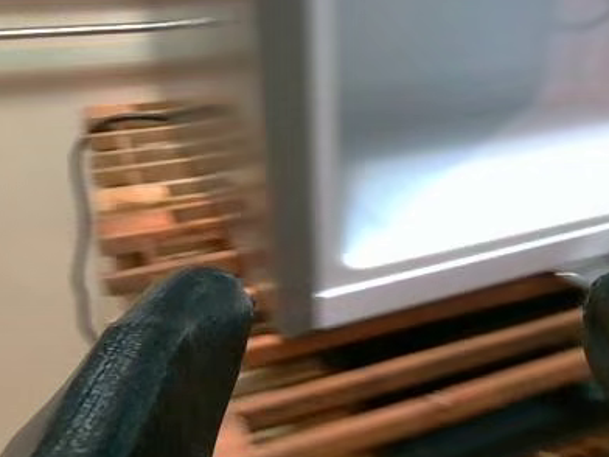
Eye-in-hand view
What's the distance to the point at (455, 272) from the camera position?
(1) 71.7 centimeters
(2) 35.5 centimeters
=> (2) 35.5 centimeters
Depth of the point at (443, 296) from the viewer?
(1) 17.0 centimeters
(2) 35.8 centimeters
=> (2) 35.8 centimeters
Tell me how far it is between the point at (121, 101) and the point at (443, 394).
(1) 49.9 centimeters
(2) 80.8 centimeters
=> (1) 49.9 centimeters
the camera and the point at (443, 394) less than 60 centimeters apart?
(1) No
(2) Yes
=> (2) Yes
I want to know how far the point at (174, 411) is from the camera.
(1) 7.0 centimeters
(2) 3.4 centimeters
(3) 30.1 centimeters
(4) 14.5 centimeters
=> (1) 7.0 centimeters
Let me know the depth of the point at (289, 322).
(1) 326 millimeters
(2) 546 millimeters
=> (1) 326 millimeters
